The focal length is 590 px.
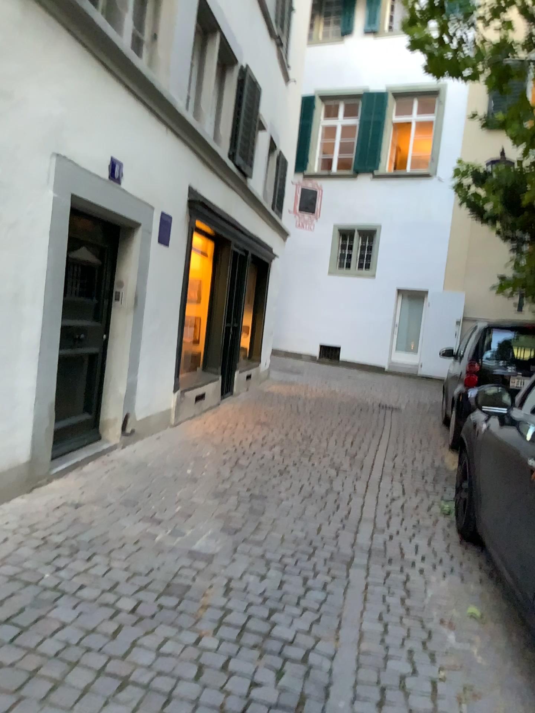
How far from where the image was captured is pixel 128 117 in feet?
14.7

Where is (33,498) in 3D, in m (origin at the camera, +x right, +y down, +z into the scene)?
(-1.41, 0.91, 3.59)

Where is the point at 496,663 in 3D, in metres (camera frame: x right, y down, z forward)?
(0.92, 1.26, 2.37)

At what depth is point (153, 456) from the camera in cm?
486

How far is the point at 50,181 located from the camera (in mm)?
3482

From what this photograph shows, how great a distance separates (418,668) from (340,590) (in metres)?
0.64

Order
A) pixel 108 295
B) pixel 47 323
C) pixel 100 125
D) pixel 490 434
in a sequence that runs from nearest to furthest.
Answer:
pixel 490 434, pixel 47 323, pixel 100 125, pixel 108 295

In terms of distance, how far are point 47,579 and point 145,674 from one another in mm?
798

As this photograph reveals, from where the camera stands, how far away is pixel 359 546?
352 centimetres

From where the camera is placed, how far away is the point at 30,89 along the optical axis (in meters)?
3.20

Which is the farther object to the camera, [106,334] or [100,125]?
[106,334]

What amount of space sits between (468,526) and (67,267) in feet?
10.1

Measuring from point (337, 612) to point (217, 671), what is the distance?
751mm

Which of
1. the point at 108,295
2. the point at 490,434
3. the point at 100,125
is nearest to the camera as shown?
the point at 490,434

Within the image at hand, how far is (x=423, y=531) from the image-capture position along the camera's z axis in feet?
12.5

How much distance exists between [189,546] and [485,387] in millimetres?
1781

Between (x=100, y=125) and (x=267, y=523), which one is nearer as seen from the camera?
(x=267, y=523)

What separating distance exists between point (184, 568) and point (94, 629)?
0.69 meters

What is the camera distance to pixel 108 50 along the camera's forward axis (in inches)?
159

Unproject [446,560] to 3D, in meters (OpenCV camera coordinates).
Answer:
(1.03, 1.21, 3.39)

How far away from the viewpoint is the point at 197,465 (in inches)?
189

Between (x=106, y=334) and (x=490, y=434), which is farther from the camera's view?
(x=106, y=334)

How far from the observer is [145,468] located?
4.53 m
